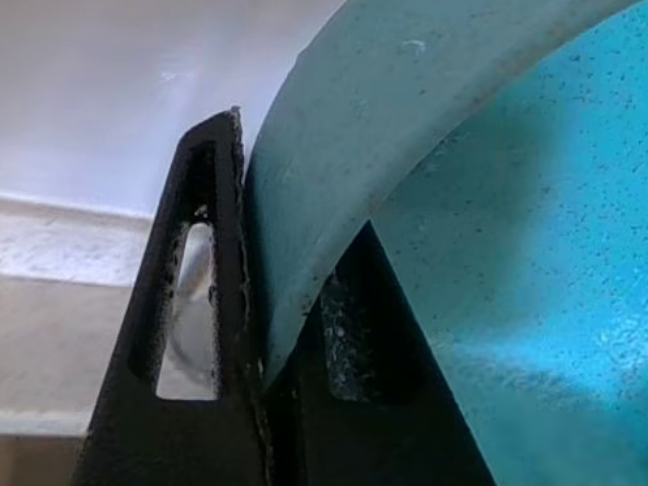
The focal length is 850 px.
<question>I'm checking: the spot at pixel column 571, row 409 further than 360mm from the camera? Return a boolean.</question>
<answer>false</answer>
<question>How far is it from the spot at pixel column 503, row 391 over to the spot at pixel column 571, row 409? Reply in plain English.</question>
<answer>Roughly 15mm in a straight line.</answer>
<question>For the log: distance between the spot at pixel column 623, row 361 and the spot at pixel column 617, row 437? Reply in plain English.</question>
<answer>15mm or so.</answer>
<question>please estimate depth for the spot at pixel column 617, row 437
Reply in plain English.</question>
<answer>Estimated at 190mm.</answer>
